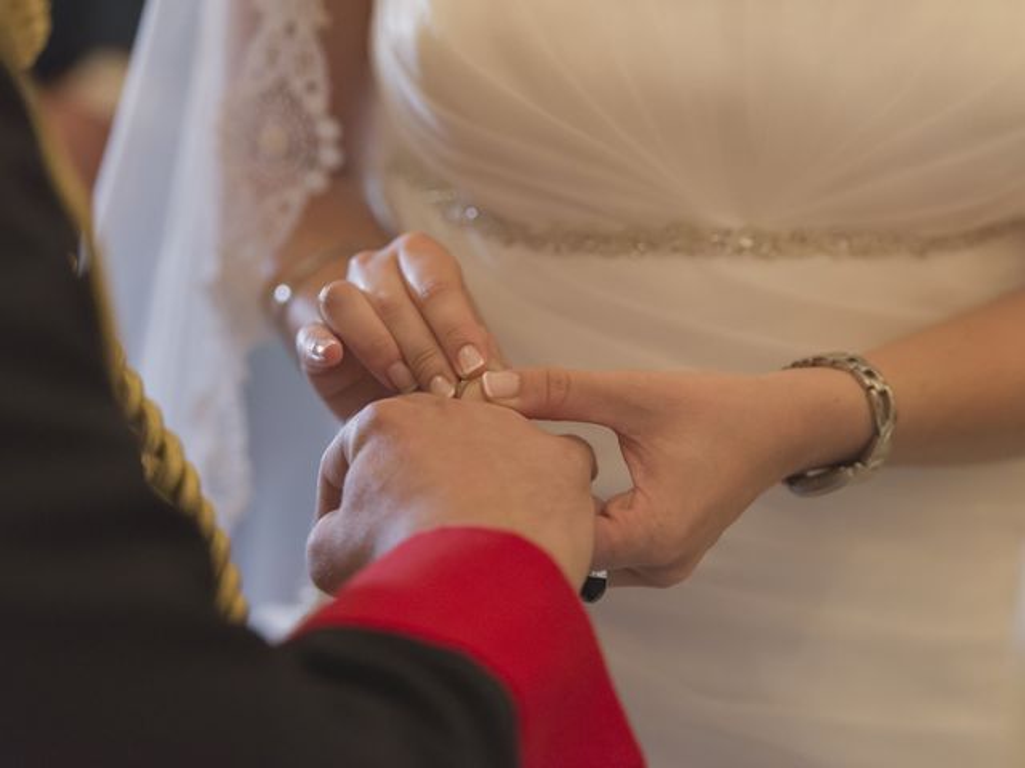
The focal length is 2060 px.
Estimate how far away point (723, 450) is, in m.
0.843
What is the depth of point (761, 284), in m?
0.950
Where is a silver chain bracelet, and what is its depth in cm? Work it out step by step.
Position in the image: (878, 421)
Opposite edges: (836, 490), (867, 362)
Apparent span = sqrt((867 - 836)**2 + (490 - 362)**2) = 132 px
True span ~ 5.8 cm
Distance = focal length * true span / apparent span = 2060 * 5.8 / 132 = 90.5 cm
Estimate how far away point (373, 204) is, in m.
1.088
